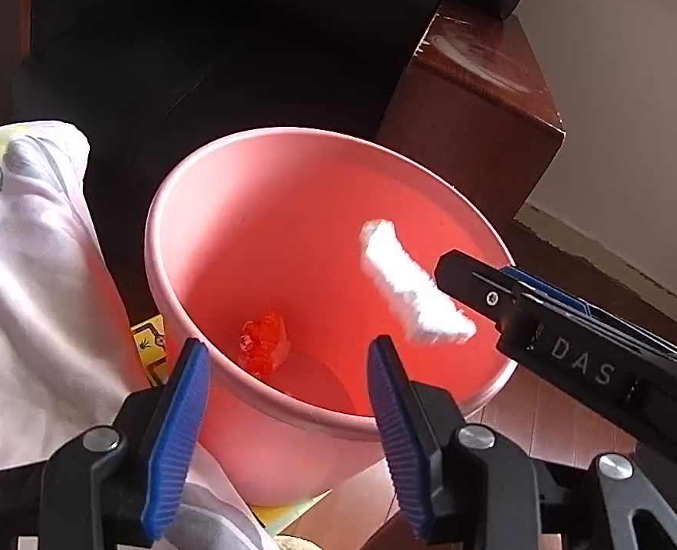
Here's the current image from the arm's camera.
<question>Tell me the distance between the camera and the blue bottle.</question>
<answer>blue bottle not found</answer>
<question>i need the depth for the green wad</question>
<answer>not visible</answer>
